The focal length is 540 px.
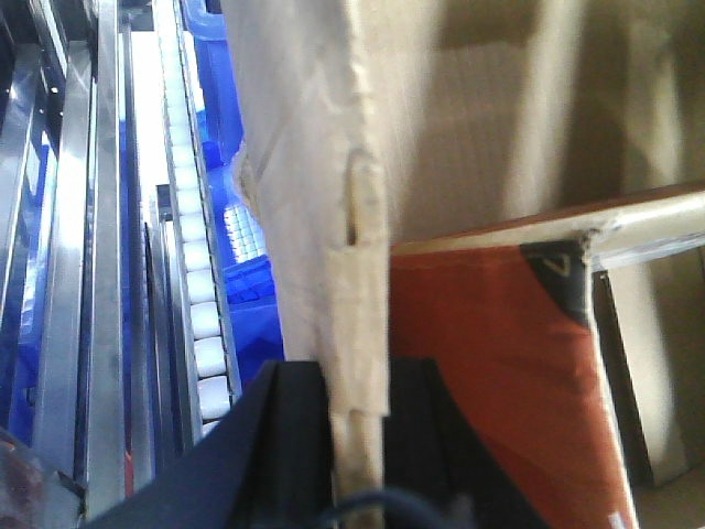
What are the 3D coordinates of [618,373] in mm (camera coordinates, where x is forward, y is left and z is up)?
(297, -151, -72)

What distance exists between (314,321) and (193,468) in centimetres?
3.9

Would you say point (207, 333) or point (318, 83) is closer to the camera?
point (318, 83)

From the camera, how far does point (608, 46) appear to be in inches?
12.46

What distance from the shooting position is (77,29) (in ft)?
2.14

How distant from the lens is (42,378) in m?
0.40

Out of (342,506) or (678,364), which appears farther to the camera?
(678,364)

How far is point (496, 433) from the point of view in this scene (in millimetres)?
166

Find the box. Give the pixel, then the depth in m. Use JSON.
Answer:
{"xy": [310, 132], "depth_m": 0.100}

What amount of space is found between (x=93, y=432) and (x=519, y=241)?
1.193 feet

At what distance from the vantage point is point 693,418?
0.992ft

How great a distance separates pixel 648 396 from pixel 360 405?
27.4 cm

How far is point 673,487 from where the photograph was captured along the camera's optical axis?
0.29m

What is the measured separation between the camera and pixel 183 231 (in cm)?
51.4

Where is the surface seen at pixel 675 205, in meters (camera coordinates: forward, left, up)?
(0.135, -0.082, 0.009)

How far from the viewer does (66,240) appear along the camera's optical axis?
479 millimetres

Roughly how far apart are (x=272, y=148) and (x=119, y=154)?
449 mm

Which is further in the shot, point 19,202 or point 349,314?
point 19,202
